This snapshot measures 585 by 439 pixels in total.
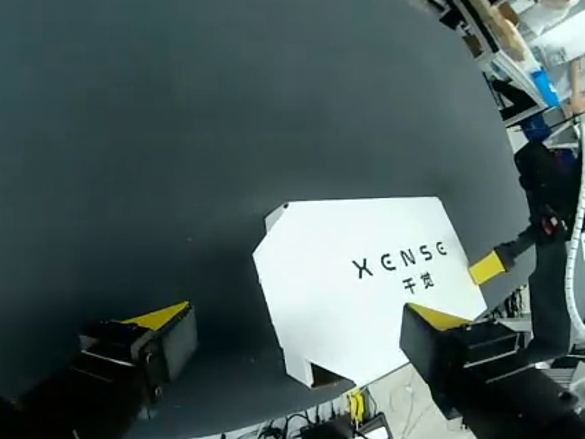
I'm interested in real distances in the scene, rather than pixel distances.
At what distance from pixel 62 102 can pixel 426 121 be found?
476 mm

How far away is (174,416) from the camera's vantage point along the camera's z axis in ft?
0.600

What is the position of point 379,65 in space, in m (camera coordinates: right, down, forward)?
(0.132, -0.235, 0.384)

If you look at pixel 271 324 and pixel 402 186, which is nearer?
pixel 271 324

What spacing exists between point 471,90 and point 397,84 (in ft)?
0.978

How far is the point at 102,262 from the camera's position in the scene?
190 mm

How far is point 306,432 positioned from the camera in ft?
2.758

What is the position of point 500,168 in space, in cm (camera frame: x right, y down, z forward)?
(44.5, -10.5, 49.8)

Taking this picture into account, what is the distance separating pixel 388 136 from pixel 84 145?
34.4 centimetres

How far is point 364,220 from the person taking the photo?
0.236 metres

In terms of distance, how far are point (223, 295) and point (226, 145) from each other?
133 mm

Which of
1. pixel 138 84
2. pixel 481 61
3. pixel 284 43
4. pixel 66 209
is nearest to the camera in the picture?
pixel 66 209

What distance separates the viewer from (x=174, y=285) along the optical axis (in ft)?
0.694

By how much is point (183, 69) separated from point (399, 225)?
0.262m

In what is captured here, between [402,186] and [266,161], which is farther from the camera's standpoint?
[402,186]

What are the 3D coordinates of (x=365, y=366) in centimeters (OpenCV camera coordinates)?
(4.7, 9.7, 16.8)

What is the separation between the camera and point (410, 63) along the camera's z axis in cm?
42.8

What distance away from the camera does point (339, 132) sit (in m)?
0.315

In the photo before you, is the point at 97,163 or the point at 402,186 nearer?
the point at 97,163

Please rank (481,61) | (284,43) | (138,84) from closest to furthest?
(138,84) → (284,43) → (481,61)

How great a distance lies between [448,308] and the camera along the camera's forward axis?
0.227 m

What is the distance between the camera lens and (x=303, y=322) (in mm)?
173

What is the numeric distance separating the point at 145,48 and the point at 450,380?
1.137 ft
